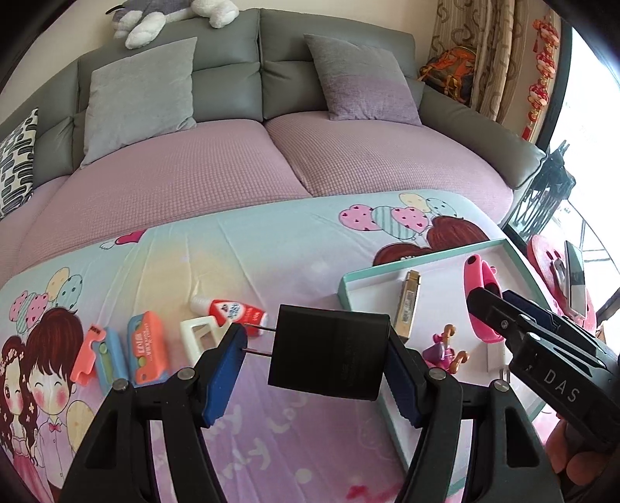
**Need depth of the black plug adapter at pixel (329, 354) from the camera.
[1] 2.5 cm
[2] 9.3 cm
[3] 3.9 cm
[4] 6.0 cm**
2

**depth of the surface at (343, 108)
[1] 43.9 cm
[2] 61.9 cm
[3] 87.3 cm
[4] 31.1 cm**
2

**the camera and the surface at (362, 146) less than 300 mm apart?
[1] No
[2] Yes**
1

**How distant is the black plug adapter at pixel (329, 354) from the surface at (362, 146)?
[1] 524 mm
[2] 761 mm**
1

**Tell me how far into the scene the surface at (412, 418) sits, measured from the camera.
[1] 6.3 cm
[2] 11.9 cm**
1

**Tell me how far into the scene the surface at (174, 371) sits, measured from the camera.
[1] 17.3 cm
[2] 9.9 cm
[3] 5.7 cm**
1

